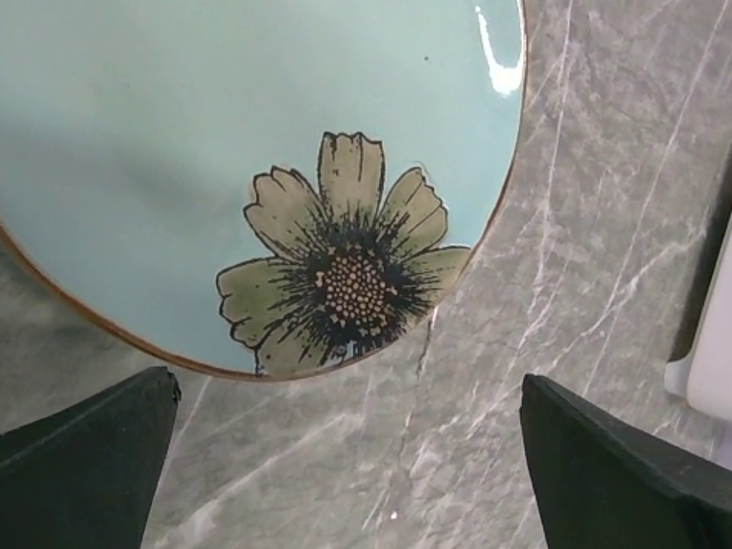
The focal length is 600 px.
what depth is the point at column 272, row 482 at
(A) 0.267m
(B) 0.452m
(A) 0.267m
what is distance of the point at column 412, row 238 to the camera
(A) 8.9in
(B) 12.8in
(A) 8.9in
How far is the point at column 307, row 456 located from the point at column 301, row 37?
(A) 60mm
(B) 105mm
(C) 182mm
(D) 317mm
(C) 182mm
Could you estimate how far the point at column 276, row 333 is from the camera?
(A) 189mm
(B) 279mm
(A) 189mm
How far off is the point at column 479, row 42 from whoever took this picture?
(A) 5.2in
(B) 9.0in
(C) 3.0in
(B) 9.0in
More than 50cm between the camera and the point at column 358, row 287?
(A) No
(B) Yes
(A) No
